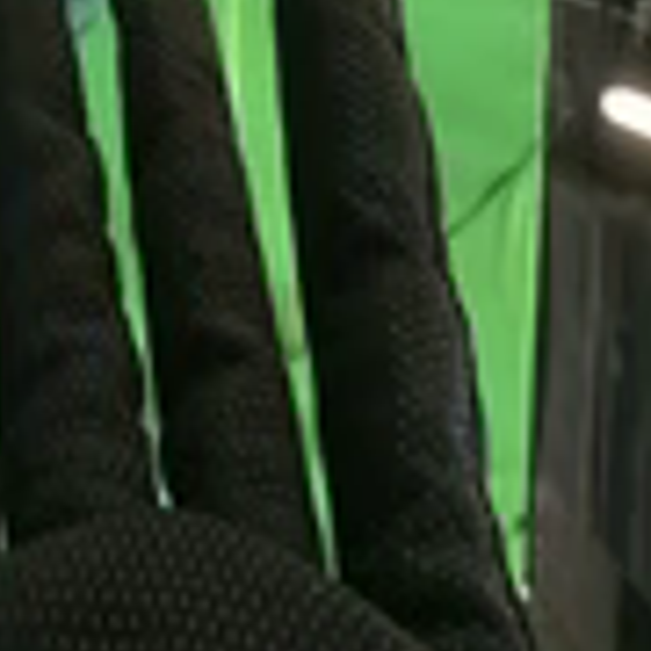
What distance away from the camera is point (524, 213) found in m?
1.606

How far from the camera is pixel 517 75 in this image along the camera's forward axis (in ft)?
5.184

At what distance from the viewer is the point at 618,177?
281.5cm

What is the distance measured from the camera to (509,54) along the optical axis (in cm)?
157.3

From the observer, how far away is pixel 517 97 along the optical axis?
62.35 inches

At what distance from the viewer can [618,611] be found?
2.931m

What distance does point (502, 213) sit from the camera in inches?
62.79

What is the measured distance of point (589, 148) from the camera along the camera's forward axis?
9.603 ft
